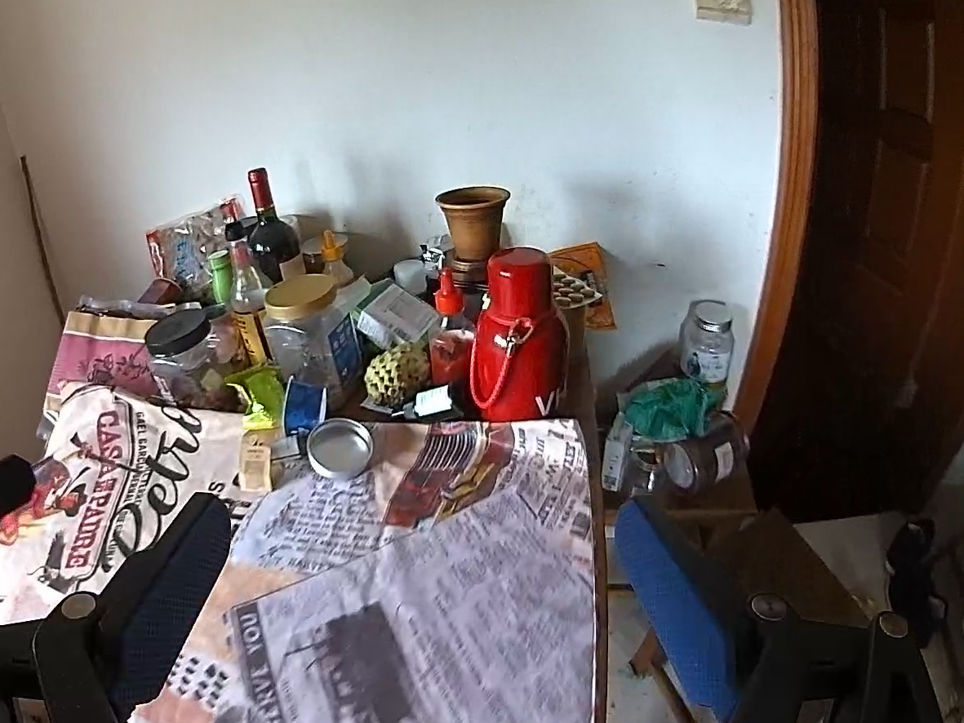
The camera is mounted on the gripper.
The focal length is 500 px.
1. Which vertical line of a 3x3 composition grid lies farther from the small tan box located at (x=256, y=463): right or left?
right
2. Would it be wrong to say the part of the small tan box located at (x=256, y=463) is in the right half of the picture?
yes
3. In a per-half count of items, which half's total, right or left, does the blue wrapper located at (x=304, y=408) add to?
left
